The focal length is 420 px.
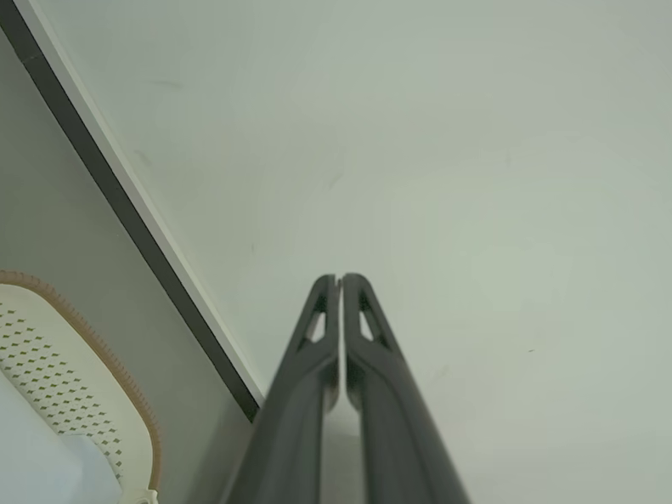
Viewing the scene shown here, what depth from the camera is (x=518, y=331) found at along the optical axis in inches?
28.49

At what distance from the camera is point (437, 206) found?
63.2 centimetres

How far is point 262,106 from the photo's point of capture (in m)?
0.591

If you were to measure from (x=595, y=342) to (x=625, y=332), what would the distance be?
0.166 feet

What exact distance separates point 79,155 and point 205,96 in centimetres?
24.1

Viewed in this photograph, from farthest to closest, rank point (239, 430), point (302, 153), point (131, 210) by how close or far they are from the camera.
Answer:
point (239, 430) > point (131, 210) > point (302, 153)

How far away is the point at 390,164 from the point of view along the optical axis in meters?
0.610

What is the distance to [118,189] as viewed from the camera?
0.678 meters

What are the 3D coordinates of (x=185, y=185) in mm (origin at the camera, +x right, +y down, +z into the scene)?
(-242, -107, 666)

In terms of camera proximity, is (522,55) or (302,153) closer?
(522,55)

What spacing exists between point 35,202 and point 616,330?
3.048 feet

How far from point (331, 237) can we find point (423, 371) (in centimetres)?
32.5

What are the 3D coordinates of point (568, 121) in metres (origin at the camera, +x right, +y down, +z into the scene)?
(0.312, -0.176, 0.556)

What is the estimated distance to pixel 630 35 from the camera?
0.501m

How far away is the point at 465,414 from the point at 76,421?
0.681 m

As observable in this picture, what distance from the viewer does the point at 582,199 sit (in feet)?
1.984

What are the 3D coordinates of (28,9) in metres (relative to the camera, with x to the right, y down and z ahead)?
(-0.424, -0.335, 0.549)

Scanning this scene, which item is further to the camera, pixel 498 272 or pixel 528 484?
pixel 528 484

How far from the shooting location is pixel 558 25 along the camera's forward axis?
19.88 inches

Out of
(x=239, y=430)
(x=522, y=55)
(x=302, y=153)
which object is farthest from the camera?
(x=239, y=430)

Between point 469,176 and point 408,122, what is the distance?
11.9 centimetres

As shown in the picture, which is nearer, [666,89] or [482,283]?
[666,89]

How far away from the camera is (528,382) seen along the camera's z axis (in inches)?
30.55
